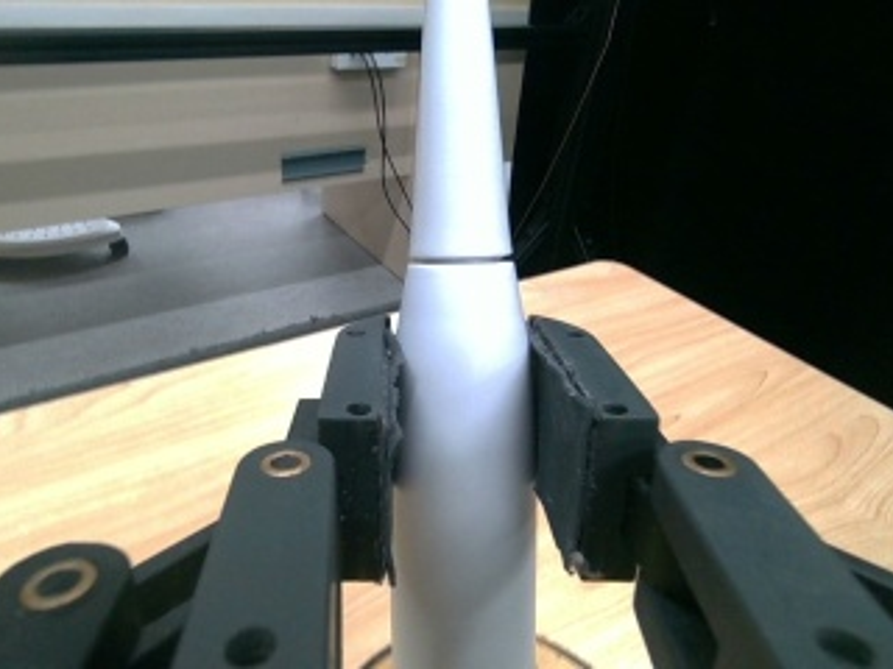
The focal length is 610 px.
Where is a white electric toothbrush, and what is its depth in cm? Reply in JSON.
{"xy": [464, 505], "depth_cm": 9.0}
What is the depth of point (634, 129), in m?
1.309
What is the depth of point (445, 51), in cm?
9.8
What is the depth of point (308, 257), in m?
1.720
